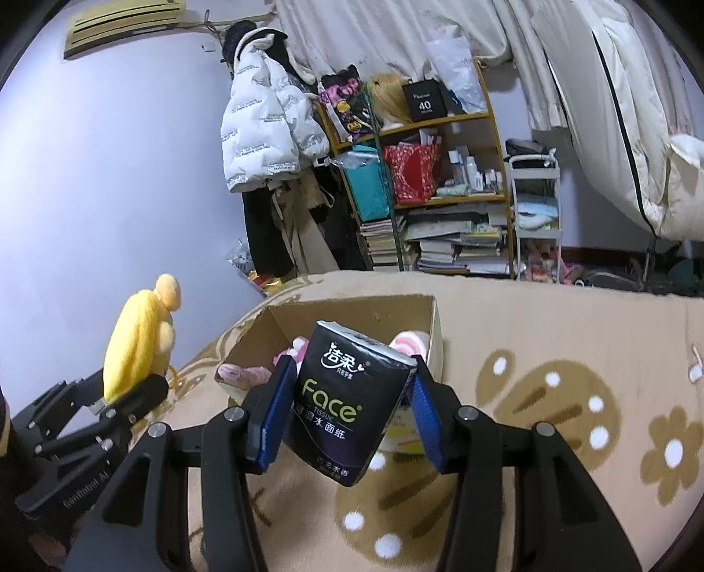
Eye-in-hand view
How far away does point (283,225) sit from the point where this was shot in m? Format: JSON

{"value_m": 1.220}

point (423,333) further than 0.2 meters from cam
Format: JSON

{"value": true}

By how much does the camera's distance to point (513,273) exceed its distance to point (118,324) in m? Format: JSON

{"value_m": 0.867}

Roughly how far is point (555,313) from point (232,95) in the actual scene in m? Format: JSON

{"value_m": 1.286}

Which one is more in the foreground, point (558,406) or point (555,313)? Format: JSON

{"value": "point (558,406)"}

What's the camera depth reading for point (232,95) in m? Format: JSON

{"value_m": 0.837}

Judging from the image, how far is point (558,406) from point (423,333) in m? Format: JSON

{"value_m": 0.191}

